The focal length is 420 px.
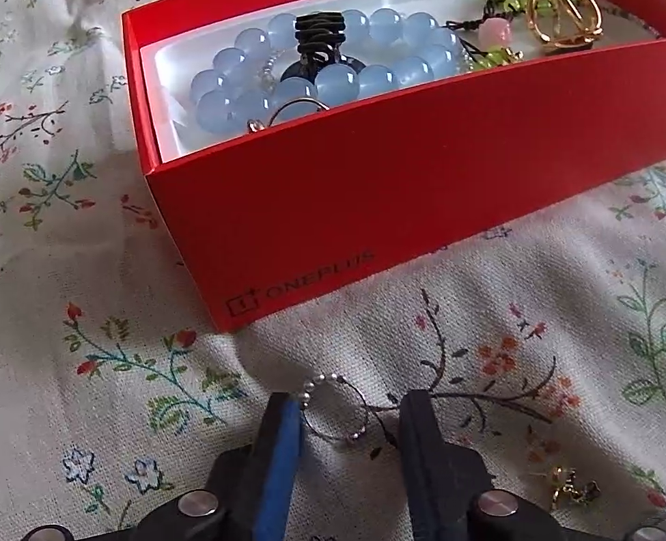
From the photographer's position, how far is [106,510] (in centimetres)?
10.0

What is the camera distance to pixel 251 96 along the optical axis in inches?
4.87

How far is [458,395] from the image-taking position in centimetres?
11.8

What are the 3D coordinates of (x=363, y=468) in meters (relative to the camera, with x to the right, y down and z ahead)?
(0.007, 0.046, 0.110)

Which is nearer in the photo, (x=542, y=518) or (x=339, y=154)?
(x=542, y=518)

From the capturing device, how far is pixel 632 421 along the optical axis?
4.24 inches

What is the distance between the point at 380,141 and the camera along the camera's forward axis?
4.10 inches

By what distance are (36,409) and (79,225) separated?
0.07 meters

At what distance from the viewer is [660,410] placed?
0.355 ft

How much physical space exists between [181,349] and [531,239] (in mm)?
105

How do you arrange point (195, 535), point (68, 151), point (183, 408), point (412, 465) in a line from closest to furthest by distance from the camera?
point (195, 535) < point (412, 465) < point (183, 408) < point (68, 151)

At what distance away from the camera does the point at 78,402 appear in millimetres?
114

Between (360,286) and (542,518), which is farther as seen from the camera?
(360,286)

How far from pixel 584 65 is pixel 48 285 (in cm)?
16.4

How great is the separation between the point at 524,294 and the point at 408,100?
65 millimetres

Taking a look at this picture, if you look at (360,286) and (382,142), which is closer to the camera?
(382,142)

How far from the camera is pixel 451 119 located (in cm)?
10.7

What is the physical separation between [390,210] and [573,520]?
0.09m

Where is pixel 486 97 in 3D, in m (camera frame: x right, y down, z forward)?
(0.034, -0.039, 0.105)

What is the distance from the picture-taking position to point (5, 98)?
7.96 inches

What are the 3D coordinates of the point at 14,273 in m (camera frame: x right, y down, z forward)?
(-0.104, 0.001, 0.140)

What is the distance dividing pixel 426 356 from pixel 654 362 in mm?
66

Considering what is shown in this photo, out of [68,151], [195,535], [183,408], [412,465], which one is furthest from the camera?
[68,151]
